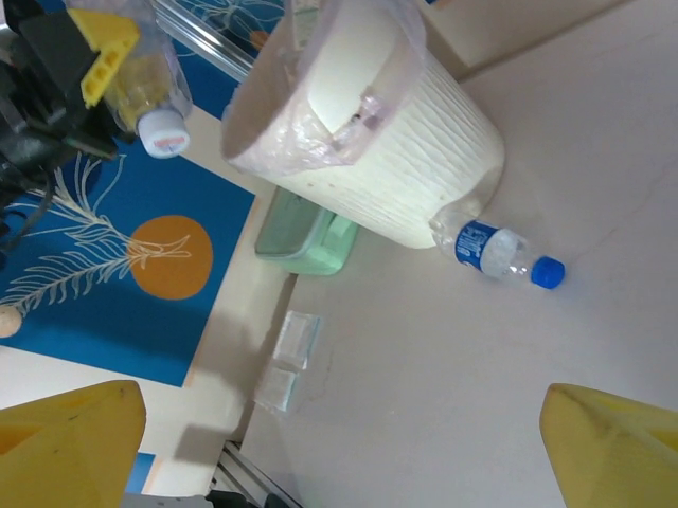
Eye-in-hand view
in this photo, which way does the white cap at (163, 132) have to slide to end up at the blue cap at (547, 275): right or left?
right
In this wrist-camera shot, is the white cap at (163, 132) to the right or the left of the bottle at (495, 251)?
left
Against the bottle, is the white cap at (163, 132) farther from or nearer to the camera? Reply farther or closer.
closer
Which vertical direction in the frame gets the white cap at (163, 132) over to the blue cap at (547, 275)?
down
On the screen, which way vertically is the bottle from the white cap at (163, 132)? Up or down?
down
